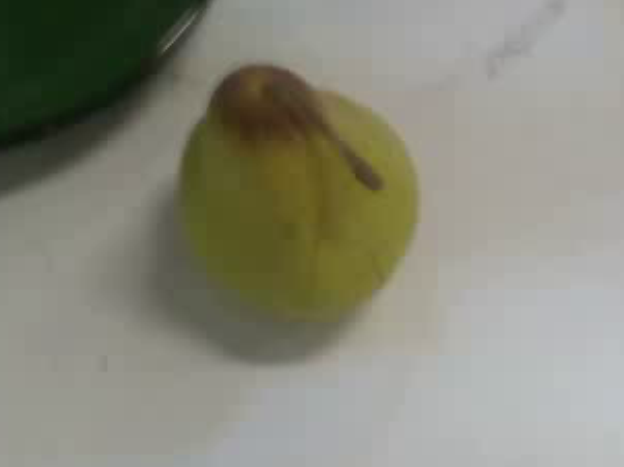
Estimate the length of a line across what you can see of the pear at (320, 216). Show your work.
Physical size ~ 7.8 cm
Edge pixels: (184, 148), (402, 257)
Size in pixels = sqrt((402 - 184)**2 + (257 - 148)**2) = 244 px
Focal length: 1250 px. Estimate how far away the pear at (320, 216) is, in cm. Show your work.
Depth = focal length * physical size / size in pixels = 1250 * 7.8 / 244 = 40.0 cm
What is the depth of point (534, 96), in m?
0.476
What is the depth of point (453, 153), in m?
0.466
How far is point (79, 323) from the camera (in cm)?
43.1
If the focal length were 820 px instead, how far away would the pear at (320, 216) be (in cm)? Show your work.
Depth = focal length * physical size / size in pixels = 820 * 7.8 / 244 = 26.2 cm
